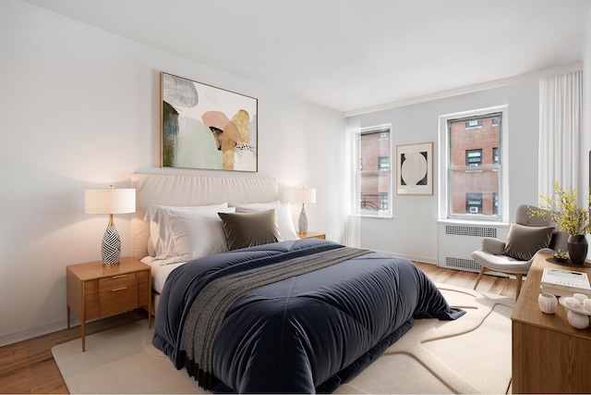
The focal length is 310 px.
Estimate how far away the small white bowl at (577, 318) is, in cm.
121.2
